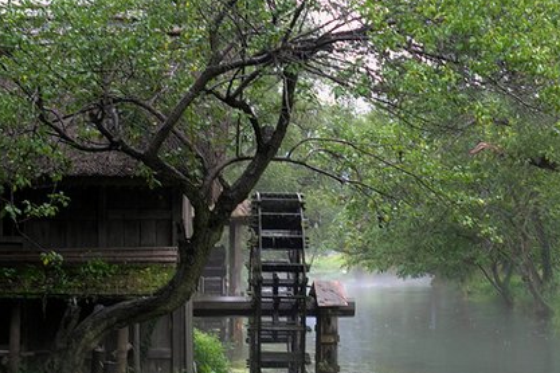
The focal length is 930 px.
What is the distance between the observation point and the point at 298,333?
1511cm

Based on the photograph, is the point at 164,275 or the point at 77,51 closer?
the point at 77,51

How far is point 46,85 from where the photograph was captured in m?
8.52

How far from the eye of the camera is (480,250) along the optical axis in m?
28.0

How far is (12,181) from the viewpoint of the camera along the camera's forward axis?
958cm

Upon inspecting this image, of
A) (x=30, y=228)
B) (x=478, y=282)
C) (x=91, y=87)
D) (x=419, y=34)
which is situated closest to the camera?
(x=419, y=34)

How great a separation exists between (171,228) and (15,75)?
4549 millimetres

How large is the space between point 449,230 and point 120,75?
19.2 metres

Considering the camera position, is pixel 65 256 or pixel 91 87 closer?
pixel 91 87

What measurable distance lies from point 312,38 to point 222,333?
18.3 m

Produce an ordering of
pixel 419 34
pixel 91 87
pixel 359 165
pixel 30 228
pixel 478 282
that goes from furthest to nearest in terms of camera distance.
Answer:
1. pixel 478 282
2. pixel 30 228
3. pixel 359 165
4. pixel 91 87
5. pixel 419 34

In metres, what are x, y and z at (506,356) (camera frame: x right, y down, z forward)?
(5.36, 4.01, 21.82)

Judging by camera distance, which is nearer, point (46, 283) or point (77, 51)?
point (77, 51)

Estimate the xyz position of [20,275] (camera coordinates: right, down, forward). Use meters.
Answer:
(-3.12, 1.08, 11.25)

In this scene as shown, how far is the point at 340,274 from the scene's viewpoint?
235ft

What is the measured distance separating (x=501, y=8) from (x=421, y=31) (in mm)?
983

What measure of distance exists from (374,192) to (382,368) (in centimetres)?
1031

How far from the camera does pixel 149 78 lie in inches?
367

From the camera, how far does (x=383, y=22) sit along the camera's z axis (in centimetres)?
738

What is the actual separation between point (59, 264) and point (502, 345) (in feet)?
52.0

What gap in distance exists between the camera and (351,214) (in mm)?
10548

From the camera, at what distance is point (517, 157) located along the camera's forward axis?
20724 millimetres

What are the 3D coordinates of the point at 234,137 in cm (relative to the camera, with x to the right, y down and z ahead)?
(-54, -58, 1109)
